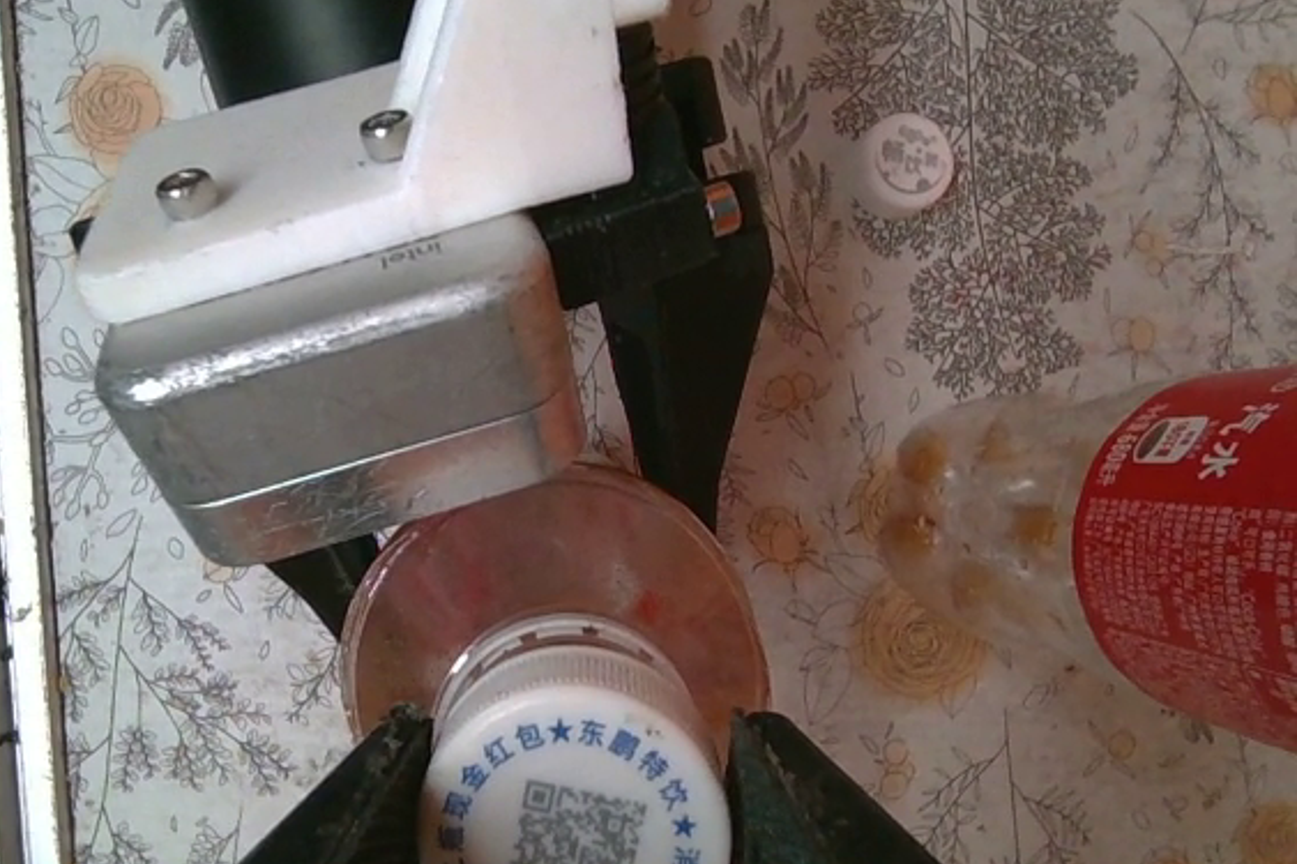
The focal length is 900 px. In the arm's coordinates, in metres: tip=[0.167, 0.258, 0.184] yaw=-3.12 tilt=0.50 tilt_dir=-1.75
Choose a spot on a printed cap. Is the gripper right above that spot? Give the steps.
Printed cap: at (565, 842)
Where the gripper would land: (581, 760)
Offset right in the picture ≈ -0.002 m
Offset up in the picture ≈ -0.005 m
Picture right, in the arm's axes = (cos(yaw), sin(yaw)) = (cos(-3.12), sin(-3.12)) = (-1.000, -0.022)
Picture up, in the arm's axes = (-sin(yaw), cos(yaw)) = (0.022, -1.000)
Move = offset right × picture right + offset up × picture up = -0.002 × (-1.000, -0.022) + (-0.005) × (0.022, -1.000) = (0.002, 0.005) m
Target = tip + move = (0.167, 0.258) + (0.002, 0.005) = (0.169, 0.263) m
Length of the move = √(0.002² + 0.005²) = 0.005 m
Lined up (within 0.02 m)? 0.005 < 0.02, so yes
